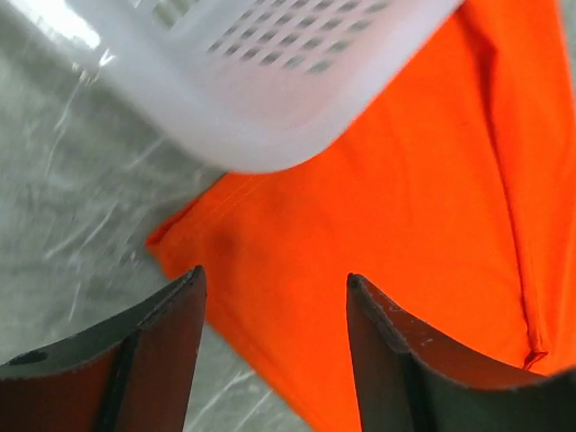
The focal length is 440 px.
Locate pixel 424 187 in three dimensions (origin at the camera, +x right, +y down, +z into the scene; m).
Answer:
(0.096, -0.020, 0.305)

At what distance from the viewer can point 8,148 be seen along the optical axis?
0.185 metres

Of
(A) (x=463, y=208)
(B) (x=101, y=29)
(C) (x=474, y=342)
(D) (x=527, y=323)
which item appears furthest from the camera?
(D) (x=527, y=323)

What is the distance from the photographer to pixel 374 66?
139 mm

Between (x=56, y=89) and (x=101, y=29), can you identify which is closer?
(x=101, y=29)

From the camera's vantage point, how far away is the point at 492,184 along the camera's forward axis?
338 mm

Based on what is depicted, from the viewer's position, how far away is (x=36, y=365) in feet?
0.222

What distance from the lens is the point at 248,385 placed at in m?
0.274

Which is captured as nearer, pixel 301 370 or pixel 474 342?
pixel 301 370

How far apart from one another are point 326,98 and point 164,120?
51 millimetres

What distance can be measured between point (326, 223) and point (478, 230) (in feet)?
0.486

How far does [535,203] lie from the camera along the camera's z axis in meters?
0.368

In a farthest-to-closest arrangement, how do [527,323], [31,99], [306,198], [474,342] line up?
1. [527,323]
2. [474,342]
3. [306,198]
4. [31,99]

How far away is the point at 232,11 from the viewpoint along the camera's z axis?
205mm

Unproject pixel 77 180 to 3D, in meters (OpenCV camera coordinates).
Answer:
(-0.097, -0.016, 0.200)

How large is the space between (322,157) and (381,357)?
17.9 centimetres

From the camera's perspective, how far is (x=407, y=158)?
292mm

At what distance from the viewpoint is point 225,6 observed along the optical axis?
0.683ft

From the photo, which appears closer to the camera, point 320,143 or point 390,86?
point 320,143

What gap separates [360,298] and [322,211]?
146 millimetres

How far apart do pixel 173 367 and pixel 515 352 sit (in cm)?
40.7

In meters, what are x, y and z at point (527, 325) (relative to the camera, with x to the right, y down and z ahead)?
(0.235, 0.108, 0.417)

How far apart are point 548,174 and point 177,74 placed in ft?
1.169
